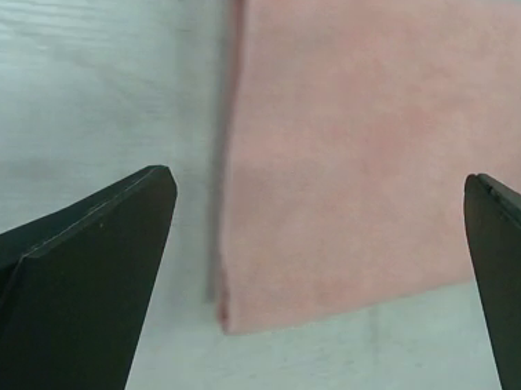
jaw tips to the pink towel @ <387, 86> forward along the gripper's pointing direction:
5.5 in
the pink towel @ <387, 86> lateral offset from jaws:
right by 1.4 in
